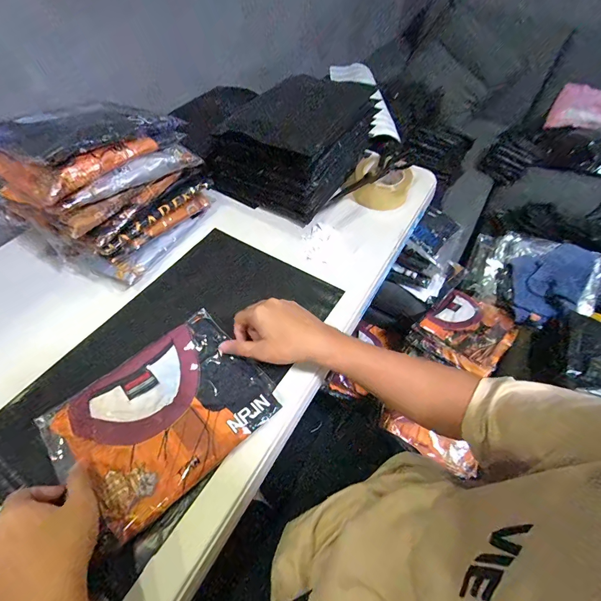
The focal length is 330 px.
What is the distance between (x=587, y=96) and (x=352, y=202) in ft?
3.888

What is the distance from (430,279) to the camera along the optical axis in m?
0.912

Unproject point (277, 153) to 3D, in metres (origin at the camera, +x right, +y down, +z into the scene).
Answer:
(-0.040, -0.252, 0.565)

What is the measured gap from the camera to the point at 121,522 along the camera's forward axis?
34.1 centimetres

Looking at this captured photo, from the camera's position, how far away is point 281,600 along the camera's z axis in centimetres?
41.3

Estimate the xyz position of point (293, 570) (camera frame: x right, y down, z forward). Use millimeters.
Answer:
(-9, 336, 410)

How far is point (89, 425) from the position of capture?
0.400 m

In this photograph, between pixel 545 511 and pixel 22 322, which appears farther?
pixel 22 322

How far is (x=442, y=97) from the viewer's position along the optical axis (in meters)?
0.965

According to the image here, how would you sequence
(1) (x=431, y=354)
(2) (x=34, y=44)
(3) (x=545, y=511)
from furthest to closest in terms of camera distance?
(1) (x=431, y=354), (2) (x=34, y=44), (3) (x=545, y=511)

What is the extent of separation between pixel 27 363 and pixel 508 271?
1085 mm

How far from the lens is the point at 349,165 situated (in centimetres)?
66.1

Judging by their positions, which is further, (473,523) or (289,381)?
(289,381)

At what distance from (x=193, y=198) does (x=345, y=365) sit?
419 millimetres

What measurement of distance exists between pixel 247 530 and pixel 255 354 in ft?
0.837

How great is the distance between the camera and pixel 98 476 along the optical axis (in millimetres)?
370

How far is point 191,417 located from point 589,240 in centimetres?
149.0

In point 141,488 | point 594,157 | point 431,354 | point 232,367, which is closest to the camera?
point 141,488

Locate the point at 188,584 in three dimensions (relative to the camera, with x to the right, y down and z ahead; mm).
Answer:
(-116, 295, 342)

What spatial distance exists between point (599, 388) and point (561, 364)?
7.2cm

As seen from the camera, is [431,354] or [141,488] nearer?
[141,488]

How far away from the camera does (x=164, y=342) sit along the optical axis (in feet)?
1.539

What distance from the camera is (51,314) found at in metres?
0.505
